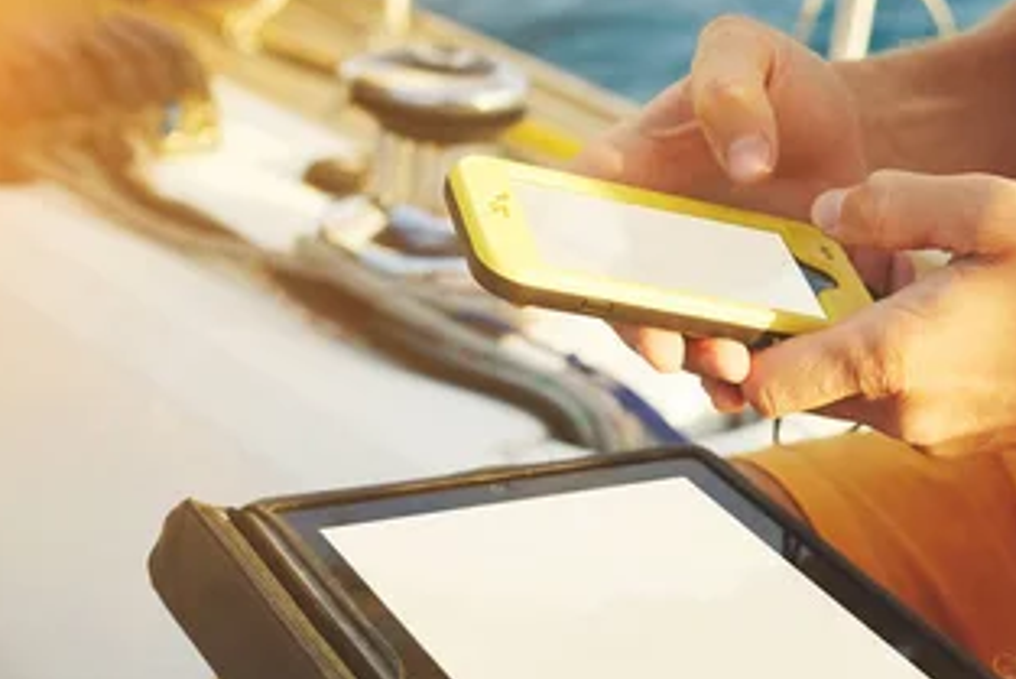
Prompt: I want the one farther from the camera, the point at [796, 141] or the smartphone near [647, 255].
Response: My answer is the point at [796, 141].

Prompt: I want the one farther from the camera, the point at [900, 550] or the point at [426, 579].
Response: My answer is the point at [900, 550].

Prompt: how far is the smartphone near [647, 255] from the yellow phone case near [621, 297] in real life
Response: 4.9 cm

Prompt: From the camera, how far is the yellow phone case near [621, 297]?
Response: I'd say 85.6 cm.

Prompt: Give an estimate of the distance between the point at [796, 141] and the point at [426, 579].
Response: 27.6 cm

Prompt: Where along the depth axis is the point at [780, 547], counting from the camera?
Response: 89.6 cm or so.

